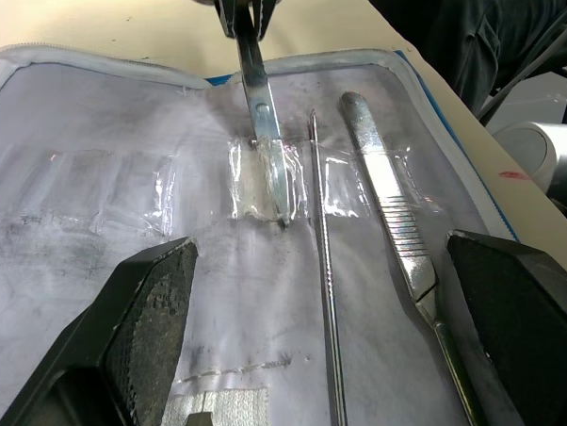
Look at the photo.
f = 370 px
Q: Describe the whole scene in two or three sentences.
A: An open grey zip case with a blue outer edge lies on a cream-coloured table. Several metal instruments are tucked under a clear plastic strip inside it, and some of the strip is empty. Black gripper fingers reach in from the left and right sides of the view.
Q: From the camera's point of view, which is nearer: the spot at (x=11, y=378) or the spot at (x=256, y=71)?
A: spot at (x=11, y=378)
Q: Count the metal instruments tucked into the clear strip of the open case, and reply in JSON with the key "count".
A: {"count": 3}
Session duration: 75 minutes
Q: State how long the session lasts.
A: The session lasts 75 minutes.
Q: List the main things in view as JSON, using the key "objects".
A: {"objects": ["open grey case", "scissors", "thin metal rod", "flat metal handle with ridges", "clear plastic strip", "black gripper fingers", "table"]}
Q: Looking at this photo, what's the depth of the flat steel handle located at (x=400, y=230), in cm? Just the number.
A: 10.6
